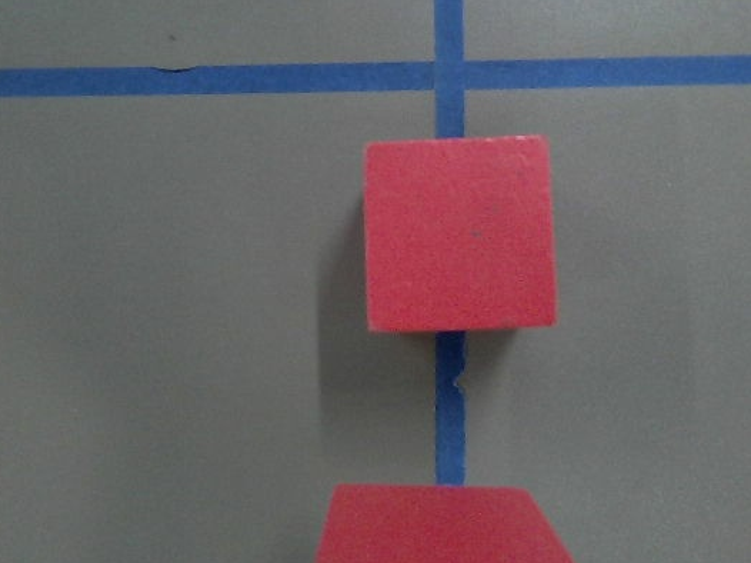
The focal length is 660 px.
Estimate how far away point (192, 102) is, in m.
0.231
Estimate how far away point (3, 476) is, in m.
0.227
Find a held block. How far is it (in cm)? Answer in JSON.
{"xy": [450, 535], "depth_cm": 14.3}
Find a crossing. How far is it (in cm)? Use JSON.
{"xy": [447, 75], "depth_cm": 22.7}
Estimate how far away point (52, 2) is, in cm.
23.5
